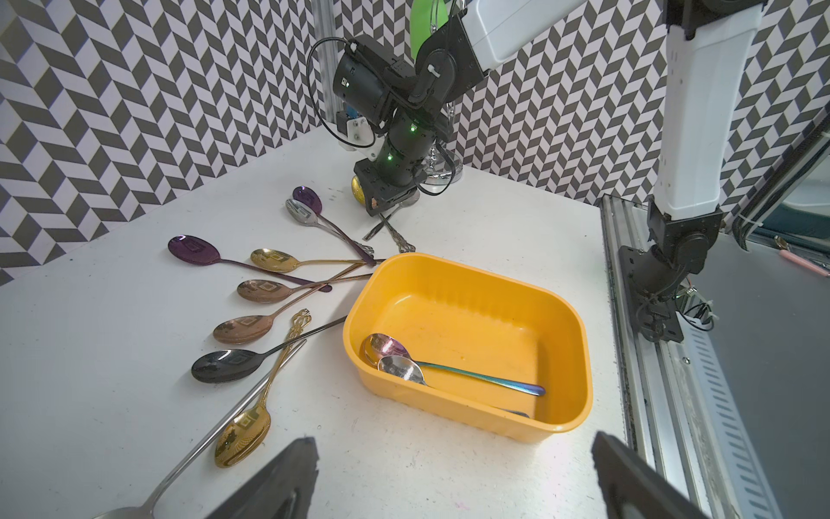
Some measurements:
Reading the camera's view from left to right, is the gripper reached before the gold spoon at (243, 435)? No.
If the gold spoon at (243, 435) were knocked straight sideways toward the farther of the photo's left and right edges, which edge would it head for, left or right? Right.
